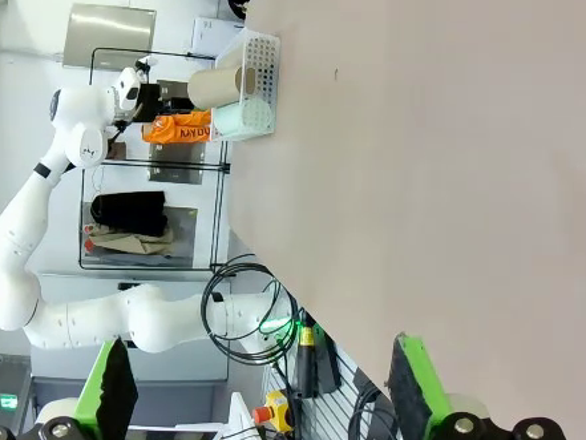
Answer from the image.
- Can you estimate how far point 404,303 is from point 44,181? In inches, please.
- about 31.7in
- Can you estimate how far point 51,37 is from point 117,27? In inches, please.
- about 24.1in
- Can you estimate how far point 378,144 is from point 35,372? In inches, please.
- about 186.4in
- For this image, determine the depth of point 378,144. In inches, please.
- about 21.8in
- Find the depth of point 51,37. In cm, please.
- about 366.0cm
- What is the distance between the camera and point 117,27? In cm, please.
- about 384.1cm
